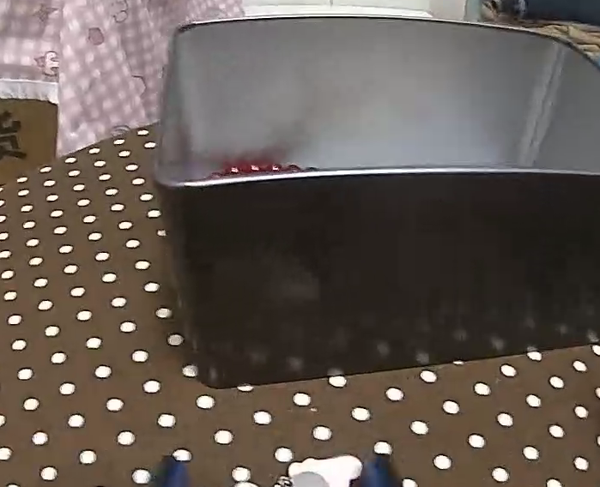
What's the distance between the brown polka-dot tablecloth at column 21, row 415 and the grey metal box at column 416, row 243? (in cm) Just the number.

11.8

Which is further into the scene, pixel column 399, row 296 or pixel column 291, row 69?

pixel column 291, row 69

Compare pixel column 599, row 222 with pixel column 345, row 355: which one is closer to the camera?

pixel column 599, row 222

Checking: how far is pixel column 599, row 222 from pixel column 345, row 355? (in cm) Just the number.

7.6

Between pixel column 399, row 296 and pixel column 495, row 459, how far is it? (in cm) Just the number.

5.3

camera to the grey metal box at column 416, row 243 distance pls
(in cm) Just the number.

11.4

Which one's nearer, pixel column 75, row 22 or pixel column 231, row 371?

pixel column 231, row 371

